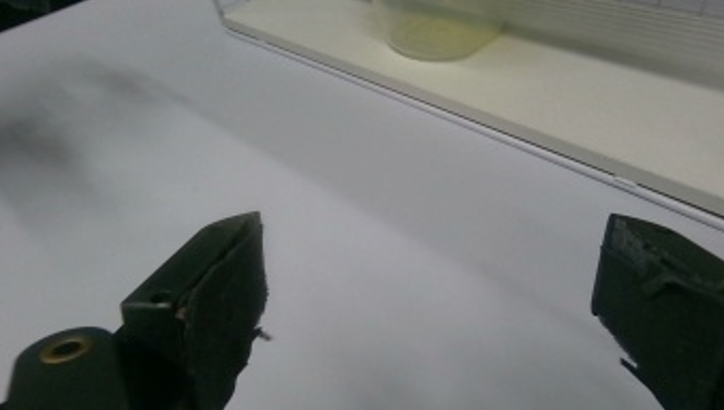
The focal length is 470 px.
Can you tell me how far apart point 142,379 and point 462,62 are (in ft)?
0.873

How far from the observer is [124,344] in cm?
6.6

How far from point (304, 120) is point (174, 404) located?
244 mm

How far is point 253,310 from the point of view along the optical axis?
88 mm

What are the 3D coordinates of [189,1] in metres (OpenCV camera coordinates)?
(-0.169, -0.200, 0.469)

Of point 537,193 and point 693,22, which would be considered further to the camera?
point 693,22

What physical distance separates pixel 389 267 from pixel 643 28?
22.8cm

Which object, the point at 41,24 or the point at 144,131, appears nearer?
the point at 144,131

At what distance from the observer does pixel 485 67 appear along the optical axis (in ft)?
0.925

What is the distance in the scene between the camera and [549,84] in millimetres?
259

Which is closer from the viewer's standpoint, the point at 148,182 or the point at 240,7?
the point at 148,182

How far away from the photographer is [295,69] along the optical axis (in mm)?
344

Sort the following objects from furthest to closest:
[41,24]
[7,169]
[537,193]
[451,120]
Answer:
[41,24]
[7,169]
[451,120]
[537,193]

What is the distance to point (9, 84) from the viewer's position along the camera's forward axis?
0.396 meters

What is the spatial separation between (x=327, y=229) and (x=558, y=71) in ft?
0.534

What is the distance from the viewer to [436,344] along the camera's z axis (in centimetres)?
17.7

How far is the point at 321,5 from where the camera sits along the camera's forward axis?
0.380 m

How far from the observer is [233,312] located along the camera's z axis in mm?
80

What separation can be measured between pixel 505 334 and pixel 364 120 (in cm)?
16.1

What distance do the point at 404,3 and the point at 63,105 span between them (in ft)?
0.869

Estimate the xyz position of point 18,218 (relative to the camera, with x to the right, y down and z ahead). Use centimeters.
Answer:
(-19.5, 0.8, 27.1)

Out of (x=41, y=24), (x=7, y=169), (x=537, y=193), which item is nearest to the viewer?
(x=537, y=193)

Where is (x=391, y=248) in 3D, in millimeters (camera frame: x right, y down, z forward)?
(14, 20, 214)
